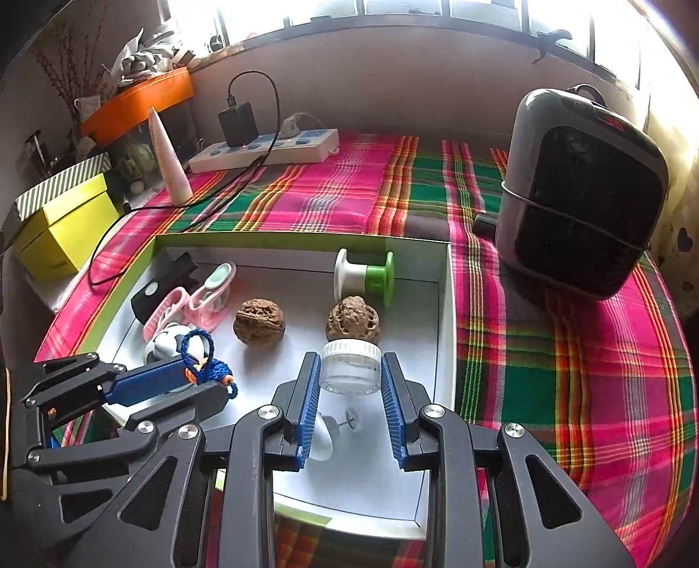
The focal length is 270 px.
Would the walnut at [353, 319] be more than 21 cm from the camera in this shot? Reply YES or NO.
NO

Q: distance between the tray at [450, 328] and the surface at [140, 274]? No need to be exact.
24 cm

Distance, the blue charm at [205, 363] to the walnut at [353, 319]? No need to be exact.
8 cm

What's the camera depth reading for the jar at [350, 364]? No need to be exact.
11 cm

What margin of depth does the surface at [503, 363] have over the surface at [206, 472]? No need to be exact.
7 cm

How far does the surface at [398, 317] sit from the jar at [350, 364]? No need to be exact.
6 cm

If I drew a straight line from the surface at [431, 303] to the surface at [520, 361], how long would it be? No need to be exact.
7 cm

